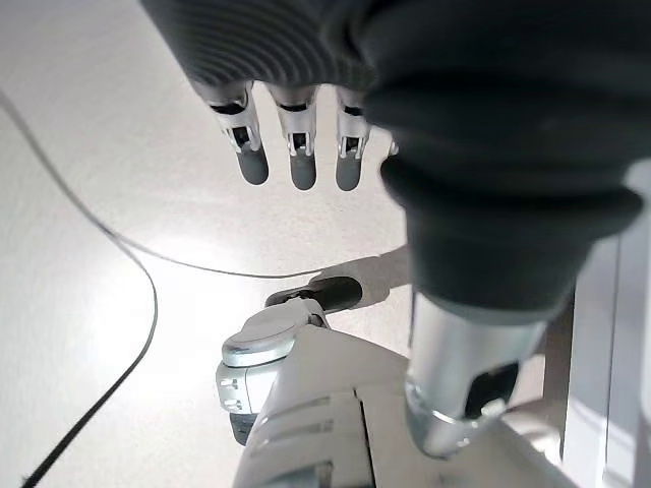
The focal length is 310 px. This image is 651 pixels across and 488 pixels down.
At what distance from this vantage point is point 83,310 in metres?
0.638

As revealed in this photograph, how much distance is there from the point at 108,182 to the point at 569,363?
1.050 m

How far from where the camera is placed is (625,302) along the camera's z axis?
493mm

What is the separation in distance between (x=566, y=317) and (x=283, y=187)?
0.672 metres

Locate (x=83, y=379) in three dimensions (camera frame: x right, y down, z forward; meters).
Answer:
(-0.481, 0.229, 0.633)

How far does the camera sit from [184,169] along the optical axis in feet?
2.220

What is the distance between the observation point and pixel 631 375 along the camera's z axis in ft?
1.550

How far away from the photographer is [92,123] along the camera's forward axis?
66.5 centimetres

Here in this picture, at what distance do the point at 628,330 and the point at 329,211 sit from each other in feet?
1.817

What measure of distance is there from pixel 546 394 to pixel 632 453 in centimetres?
21.5

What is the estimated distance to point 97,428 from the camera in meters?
0.633

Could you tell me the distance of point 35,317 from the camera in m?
0.630

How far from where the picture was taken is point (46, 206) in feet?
2.112

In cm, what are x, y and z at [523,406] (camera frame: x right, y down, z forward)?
(44.6, 30.8, 69.1)

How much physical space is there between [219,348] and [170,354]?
0.324ft

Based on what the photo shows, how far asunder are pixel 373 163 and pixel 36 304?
767 millimetres

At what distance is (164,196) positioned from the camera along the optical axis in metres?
0.670

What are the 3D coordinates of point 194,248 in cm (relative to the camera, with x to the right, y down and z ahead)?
(-27.1, -3.9, 66.7)
